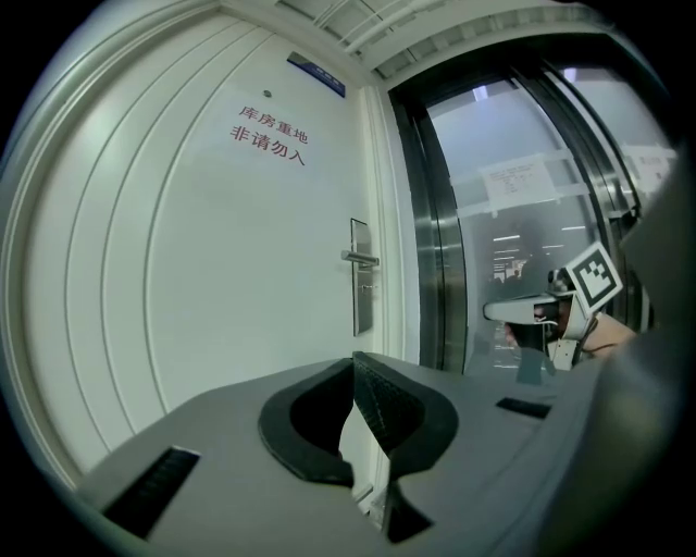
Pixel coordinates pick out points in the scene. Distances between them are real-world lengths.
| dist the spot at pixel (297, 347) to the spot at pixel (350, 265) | 9.7 inches |
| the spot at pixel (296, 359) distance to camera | 12.1 inches |
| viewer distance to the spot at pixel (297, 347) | 12.4 inches |
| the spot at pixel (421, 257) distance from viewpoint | 28.2 inches |
